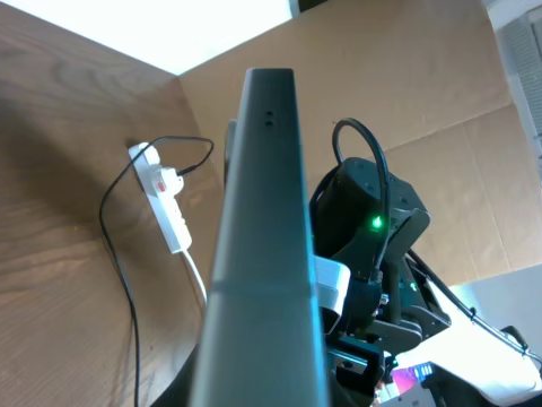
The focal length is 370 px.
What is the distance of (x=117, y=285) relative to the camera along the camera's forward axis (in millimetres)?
487

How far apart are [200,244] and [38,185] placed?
412 mm

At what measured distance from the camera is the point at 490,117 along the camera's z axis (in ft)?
2.958

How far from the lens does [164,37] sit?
2.564 feet

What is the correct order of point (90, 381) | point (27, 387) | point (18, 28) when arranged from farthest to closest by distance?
point (18, 28)
point (90, 381)
point (27, 387)

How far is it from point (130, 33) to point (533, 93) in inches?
124.77

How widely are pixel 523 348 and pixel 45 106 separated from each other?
2.045ft

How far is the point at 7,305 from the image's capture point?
0.325 metres

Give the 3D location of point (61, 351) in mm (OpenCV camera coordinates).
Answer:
(-217, 153, 365)

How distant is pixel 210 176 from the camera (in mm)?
1012

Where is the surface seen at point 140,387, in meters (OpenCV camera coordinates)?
(-0.022, 0.031, 0.061)

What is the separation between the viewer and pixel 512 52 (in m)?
2.977

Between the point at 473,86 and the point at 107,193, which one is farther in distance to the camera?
the point at 473,86

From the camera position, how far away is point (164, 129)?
0.823 metres

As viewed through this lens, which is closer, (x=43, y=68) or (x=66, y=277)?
(x=66, y=277)

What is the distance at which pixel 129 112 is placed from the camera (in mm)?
691

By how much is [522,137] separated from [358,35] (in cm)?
45.9
